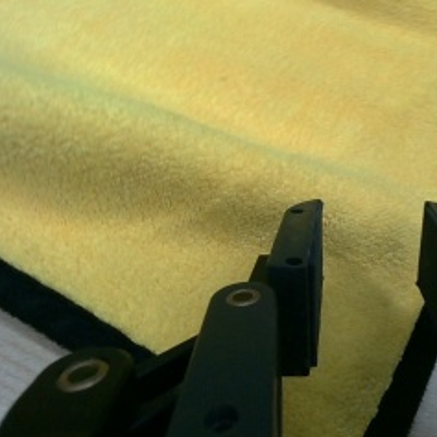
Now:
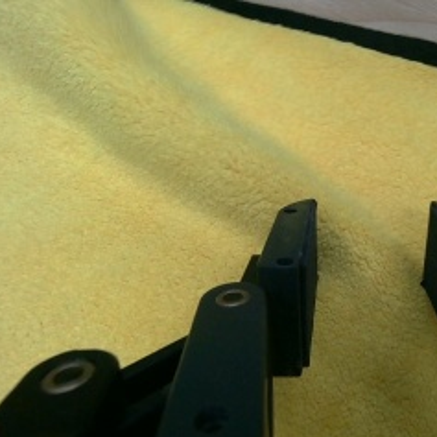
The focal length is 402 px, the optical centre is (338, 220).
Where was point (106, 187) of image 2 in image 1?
[129, 91]
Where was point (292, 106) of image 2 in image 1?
[285, 43]
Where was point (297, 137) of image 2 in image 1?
[291, 66]
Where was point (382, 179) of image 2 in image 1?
[360, 101]
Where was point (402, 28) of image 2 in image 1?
out of view
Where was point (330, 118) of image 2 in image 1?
[317, 55]
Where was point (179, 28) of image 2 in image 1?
out of view
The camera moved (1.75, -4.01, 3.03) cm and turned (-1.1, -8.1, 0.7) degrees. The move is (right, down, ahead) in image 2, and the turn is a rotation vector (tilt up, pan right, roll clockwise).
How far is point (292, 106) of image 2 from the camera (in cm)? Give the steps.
In image 1: (285, 43)
Lens distortion: small
Corrected for the turn = (285, 43) rotated by (1.1, 8.1, -0.7) degrees = (340, 36)
Disparity in y = 36 − 106 = -70 px
Pixels from centre = 36 − 220 = -184 px
Depth = (focal length × move down − pixels from centre × move ahead) ÷ disparity = (402 × (-4.01) − (-184) × 3.03) ÷ (-70) = (-1612.02 − (-557.52)) ÷ (-70) = -1054.5 ÷ (-70) = 15.1 cm
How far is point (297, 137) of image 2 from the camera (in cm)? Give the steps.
In image 1: (291, 66)
Lens distortion: small
Corrected for the turn = (291, 66) rotated by (1.1, 8.1, -0.7) degrees = (346, 58)
Disparity in y = 58 − 137 = -79 px
Pixels from centre = 58 − 220 = -162 px
Depth = (focal length × move down − pixels from centre × move ahead) ÷ disparity = (402 × (-4.01) − (-162) × 3.03) ÷ (-79) = (-1612.02 − (-490.86)) ÷ (-79) = -1121.16 ÷ (-79) = 14.2 cm
